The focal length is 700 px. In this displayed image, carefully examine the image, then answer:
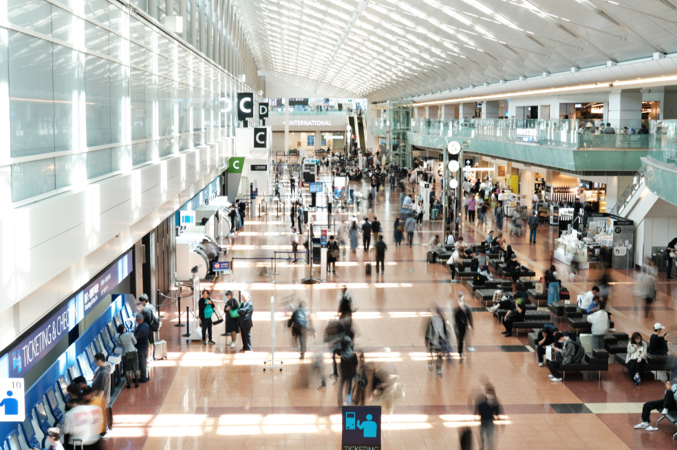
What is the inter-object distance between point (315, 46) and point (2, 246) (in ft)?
145

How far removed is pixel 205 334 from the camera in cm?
1422

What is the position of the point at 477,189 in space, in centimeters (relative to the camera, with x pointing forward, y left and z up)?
(4113, -822, 207)

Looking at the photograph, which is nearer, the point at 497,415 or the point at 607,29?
the point at 497,415

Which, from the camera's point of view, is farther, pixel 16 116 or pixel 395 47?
pixel 395 47

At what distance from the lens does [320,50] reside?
49.8 metres

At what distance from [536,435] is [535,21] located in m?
16.7

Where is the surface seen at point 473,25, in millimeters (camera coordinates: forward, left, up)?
(26337, -5108, 7537)

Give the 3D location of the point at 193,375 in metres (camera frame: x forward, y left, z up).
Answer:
(12.34, 2.56, -2.67)

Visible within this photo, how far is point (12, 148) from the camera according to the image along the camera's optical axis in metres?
6.48

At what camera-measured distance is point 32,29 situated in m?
6.95

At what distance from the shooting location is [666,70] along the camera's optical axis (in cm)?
2081

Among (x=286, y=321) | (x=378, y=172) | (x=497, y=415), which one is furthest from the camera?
(x=378, y=172)

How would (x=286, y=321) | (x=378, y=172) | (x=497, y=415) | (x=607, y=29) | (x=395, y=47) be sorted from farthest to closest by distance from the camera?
(x=378, y=172)
(x=395, y=47)
(x=607, y=29)
(x=286, y=321)
(x=497, y=415)

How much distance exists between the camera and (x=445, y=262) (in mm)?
23159

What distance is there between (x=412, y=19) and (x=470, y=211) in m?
9.39

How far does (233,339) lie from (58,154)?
6957 millimetres

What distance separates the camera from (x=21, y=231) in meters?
6.27

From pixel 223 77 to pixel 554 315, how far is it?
22162 mm

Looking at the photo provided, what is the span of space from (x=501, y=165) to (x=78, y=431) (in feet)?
133

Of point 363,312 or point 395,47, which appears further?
point 395,47

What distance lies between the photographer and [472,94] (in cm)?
4411

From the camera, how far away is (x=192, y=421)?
1030 cm
